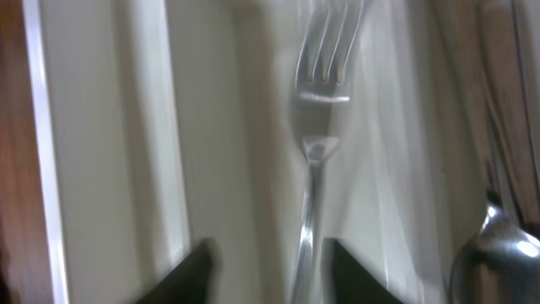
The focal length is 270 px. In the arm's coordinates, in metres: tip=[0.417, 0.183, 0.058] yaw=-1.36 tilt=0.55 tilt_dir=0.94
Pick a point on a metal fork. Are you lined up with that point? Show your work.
Metal fork: pixel (321, 105)
Going straight down, the gripper lands at: (311, 209)
Offset right in the image ≈ 0.006 m
Offset up in the image ≈ 0.059 m
Image right, in the arm's axes = (cos(yaw), sin(yaw)) = (cos(-1.36), sin(-1.36)) = (0.209, -0.978)
Image up, in the arm's axes = (-sin(yaw), cos(yaw)) = (0.978, 0.209)
Move = offset right * image right + offset up * image up = 0.006 * (0.209, -0.978) + 0.059 * (0.978, 0.209) = (0.059, 0.006) m
Target = tip + move = (0.417, 0.183) + (0.059, 0.006) = (0.476, 0.189) m
Distance to move = sqrt(0.059^2 + 0.006^2) = 0.059 m
Lined up (within 0.02 m)? 0.059 >= 0.02, so no
